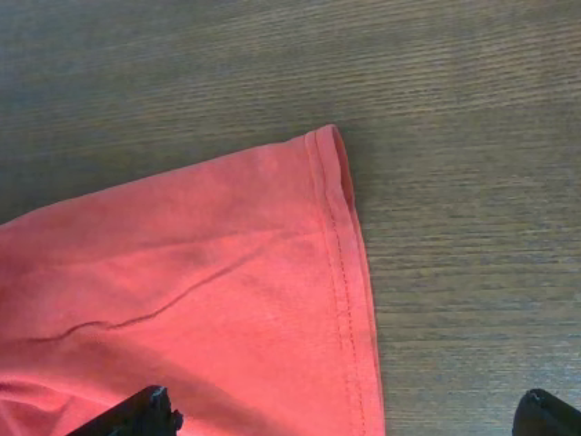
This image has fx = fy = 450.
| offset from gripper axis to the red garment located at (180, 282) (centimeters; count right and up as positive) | (-8, -3) |
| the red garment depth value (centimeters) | 22 |
